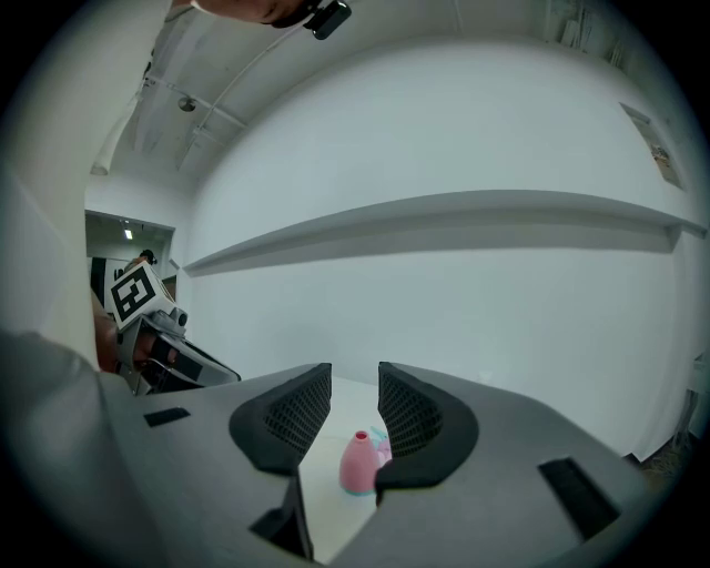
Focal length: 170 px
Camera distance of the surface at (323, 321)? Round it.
Around 85 centimetres.
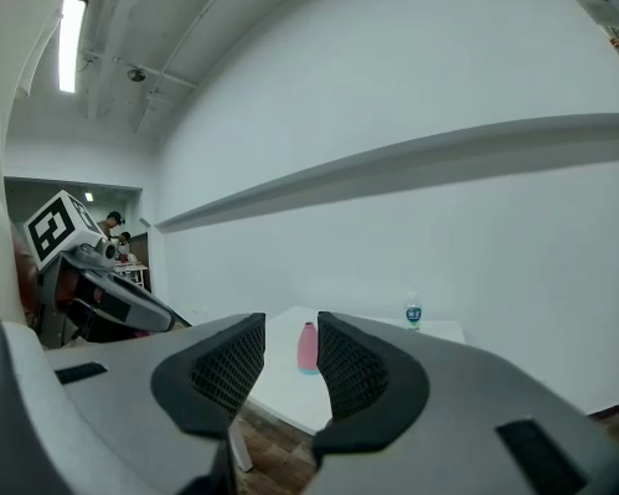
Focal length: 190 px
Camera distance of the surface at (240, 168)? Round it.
Around 114 centimetres.
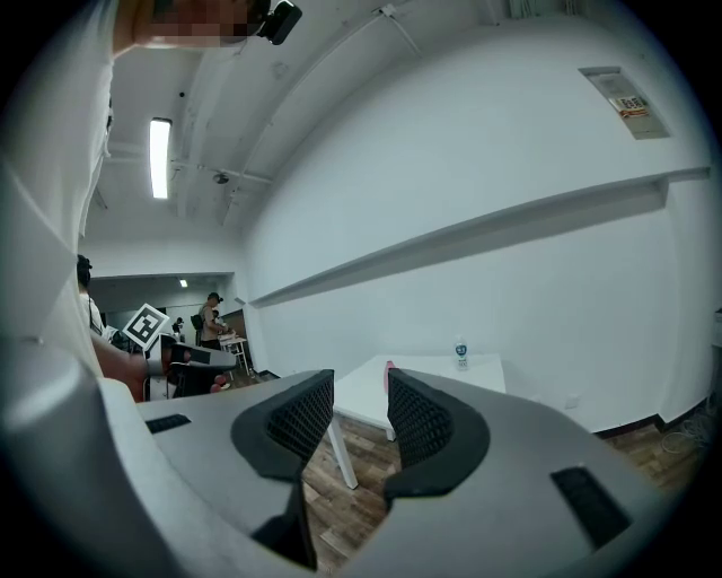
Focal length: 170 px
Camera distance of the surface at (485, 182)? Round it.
Around 65 centimetres.
